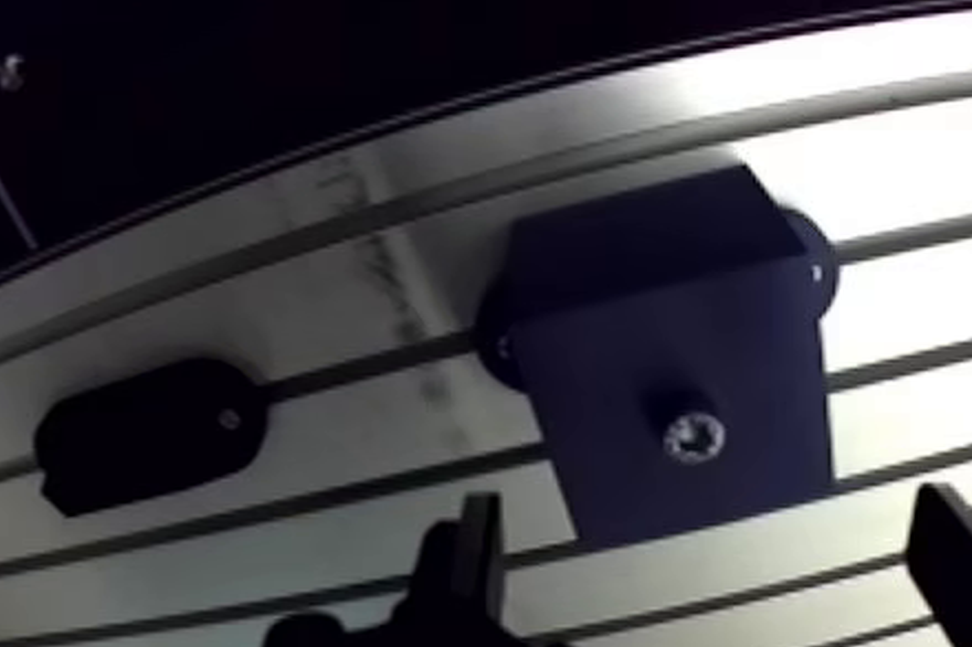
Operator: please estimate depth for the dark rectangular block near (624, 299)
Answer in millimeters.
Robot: Roughly 196 millimeters
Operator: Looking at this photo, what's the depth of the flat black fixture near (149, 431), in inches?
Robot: Roughly 11.0 inches
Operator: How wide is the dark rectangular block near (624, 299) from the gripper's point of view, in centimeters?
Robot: Roughly 7.5 centimeters
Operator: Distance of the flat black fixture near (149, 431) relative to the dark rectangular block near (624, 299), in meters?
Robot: Roughly 0.186 meters
